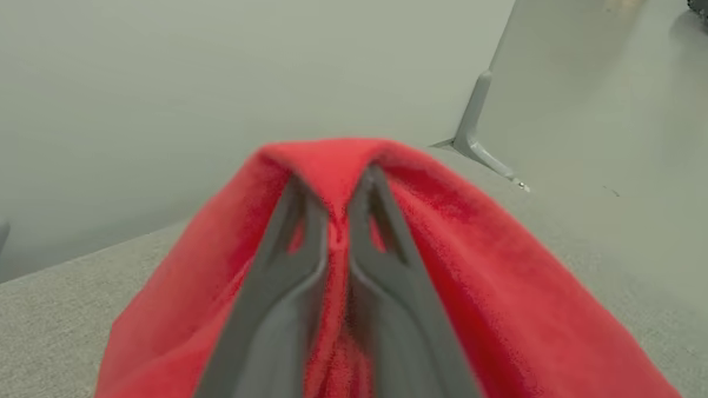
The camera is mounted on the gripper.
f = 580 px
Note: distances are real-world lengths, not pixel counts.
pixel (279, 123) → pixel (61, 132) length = 12.6 inches.
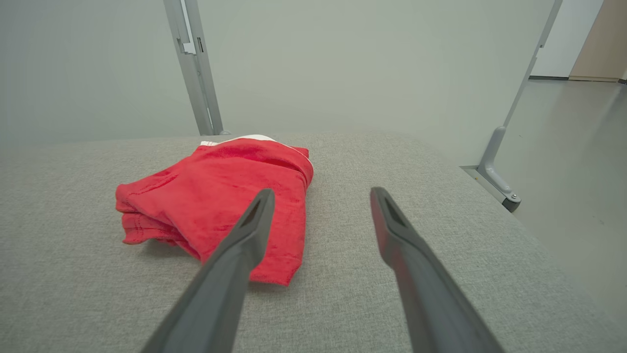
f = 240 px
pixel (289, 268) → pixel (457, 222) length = 7.8 inches.
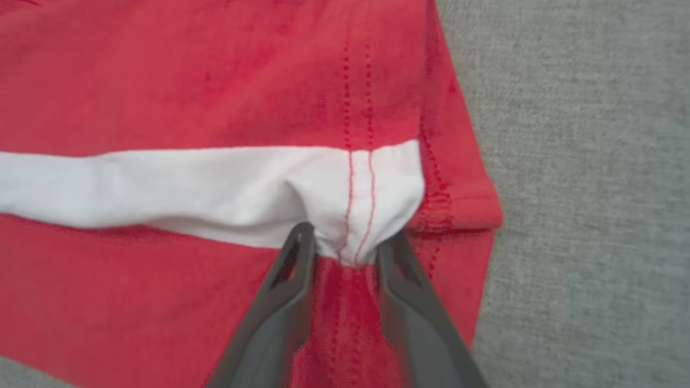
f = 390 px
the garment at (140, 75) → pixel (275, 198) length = 2.2 inches.
